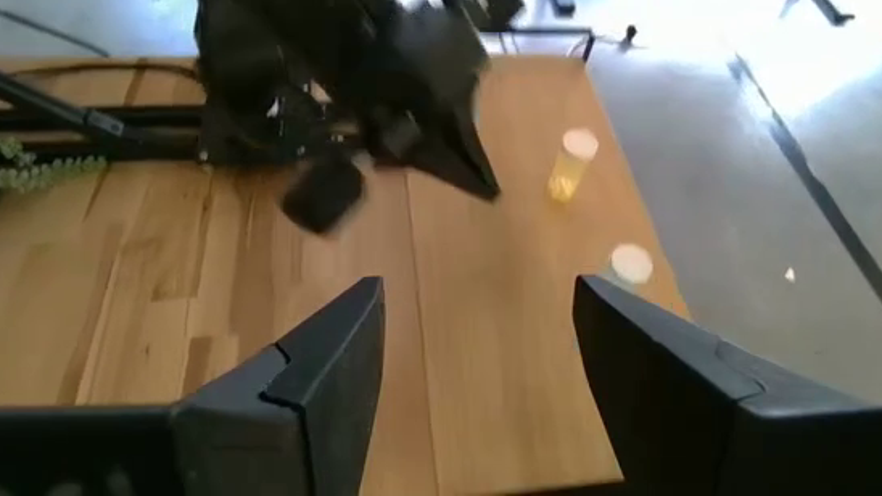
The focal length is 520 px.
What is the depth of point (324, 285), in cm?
52.9
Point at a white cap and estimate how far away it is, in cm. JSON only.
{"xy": [630, 256], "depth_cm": 33.3}
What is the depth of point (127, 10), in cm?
206.8
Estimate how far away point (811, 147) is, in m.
1.944
